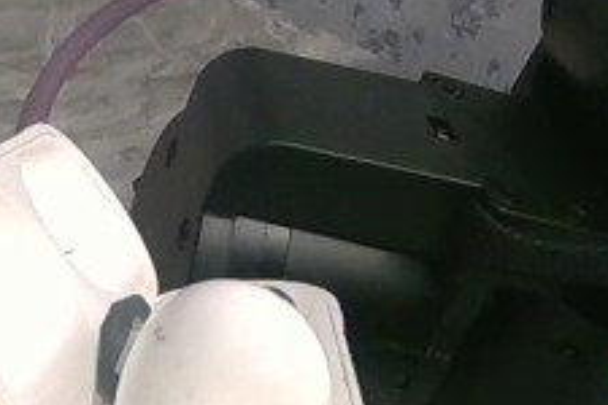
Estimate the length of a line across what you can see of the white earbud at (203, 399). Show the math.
Real span ≈ 1.5 cm
Edge pixels: (117, 399), (331, 399)
Apparent span = 331 - 117 = 214 px
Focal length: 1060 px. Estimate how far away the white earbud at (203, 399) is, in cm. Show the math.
Depth = focal length · real span / apparent span = 1060 · 1.5 / 214 = 7.4 cm
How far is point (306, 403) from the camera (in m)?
0.072
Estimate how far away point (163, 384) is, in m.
0.071
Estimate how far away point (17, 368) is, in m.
0.067
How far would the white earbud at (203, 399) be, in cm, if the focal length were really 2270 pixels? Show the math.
Depth = focal length · real span / apparent span = 2270 · 1.5 / 214 = 15.9 cm
